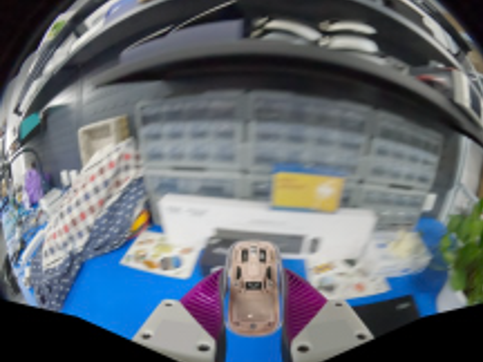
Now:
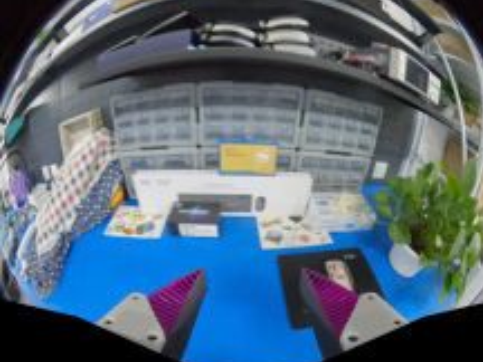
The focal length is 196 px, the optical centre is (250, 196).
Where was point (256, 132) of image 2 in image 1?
[315, 159]
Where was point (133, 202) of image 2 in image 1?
[158, 228]
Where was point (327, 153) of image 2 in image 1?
[390, 186]
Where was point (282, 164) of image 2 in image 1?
[342, 198]
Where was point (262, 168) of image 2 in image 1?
[323, 205]
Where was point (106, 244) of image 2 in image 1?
[122, 274]
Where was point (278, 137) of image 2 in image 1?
[340, 166]
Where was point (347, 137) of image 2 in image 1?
[410, 168]
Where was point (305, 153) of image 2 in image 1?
[368, 186]
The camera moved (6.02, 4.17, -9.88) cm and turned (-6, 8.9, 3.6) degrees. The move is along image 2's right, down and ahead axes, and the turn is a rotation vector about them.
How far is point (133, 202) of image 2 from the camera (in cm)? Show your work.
In image 1: (158, 228)
Lens distortion: too large to triangulate
Estimated depth: about 63.0 cm
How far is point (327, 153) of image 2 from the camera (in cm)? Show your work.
In image 1: (390, 186)
Lens distortion: too large to triangulate
Estimated depth: about 57.5 cm
